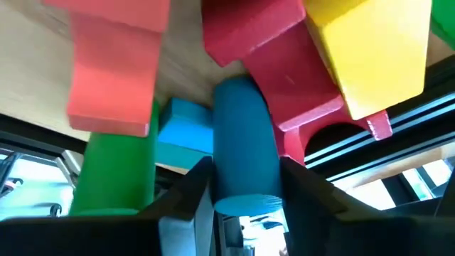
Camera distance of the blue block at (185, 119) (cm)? 12.1 cm
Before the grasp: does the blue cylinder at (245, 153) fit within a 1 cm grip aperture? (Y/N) N
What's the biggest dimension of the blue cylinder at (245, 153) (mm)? 62 mm
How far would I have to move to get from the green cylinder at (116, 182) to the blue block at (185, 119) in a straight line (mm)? 48 mm
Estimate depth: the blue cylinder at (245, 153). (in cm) 8.7 cm
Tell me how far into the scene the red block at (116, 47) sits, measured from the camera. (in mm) 78 mm
